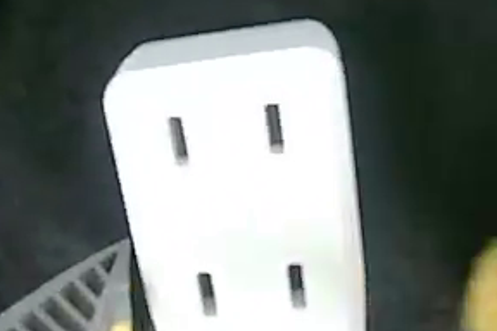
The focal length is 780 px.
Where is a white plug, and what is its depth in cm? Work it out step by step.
Position in the image: (230, 128)
Opposite edges: (134, 239), (357, 207)
Apparent size = √((357 − 134)² + (239 − 207)²) = 225 px
Actual size ≈ 3.0 cm
Depth = focal length × actual size ÷ apparent size = 780 × 3.0 ÷ 225 = 10.4 cm
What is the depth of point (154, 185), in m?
0.102
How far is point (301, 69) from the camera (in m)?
0.094
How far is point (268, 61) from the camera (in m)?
0.094
